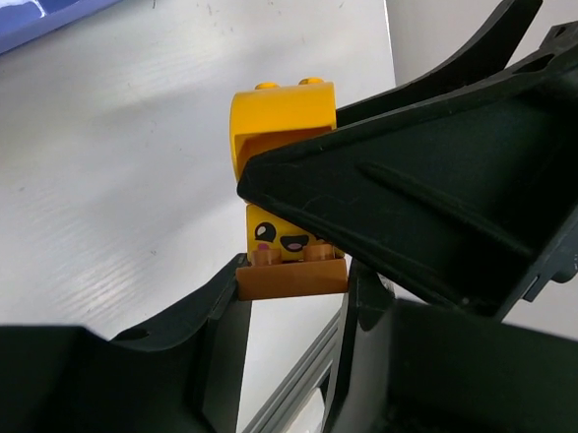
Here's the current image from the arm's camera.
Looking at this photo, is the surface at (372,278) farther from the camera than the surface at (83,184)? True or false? False.
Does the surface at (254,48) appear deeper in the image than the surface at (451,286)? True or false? True.
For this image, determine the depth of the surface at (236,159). About 118 mm.
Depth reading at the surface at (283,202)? About 111 mm.
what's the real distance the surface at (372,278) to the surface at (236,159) About 54 mm.
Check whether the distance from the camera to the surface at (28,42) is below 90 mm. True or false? False.
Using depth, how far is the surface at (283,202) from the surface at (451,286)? About 53 mm.
